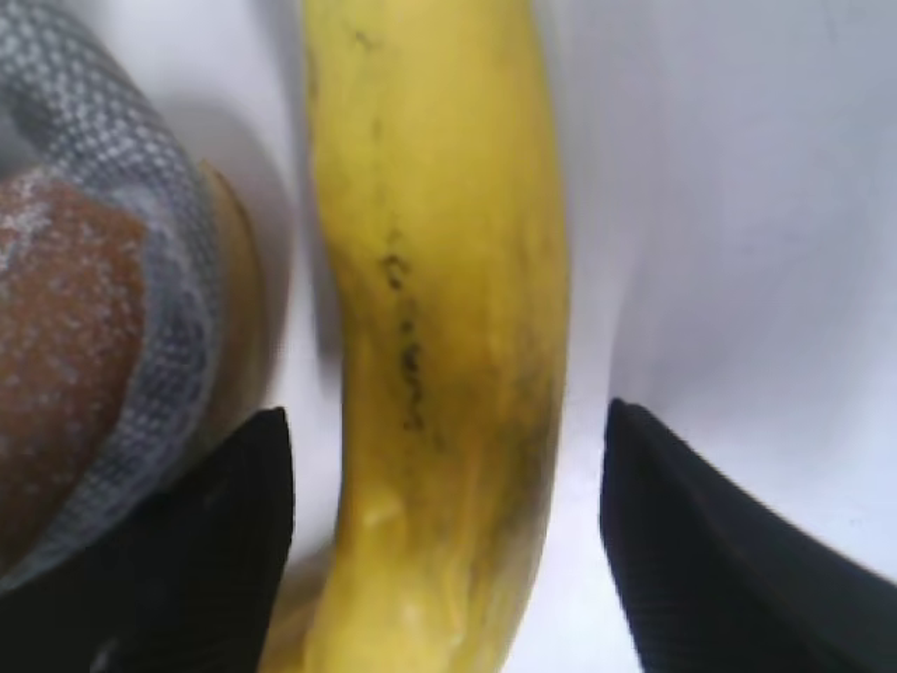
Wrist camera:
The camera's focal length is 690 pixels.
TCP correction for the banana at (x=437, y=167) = 1 mm left, then 53 mm up.
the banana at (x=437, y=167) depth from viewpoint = 91 mm.
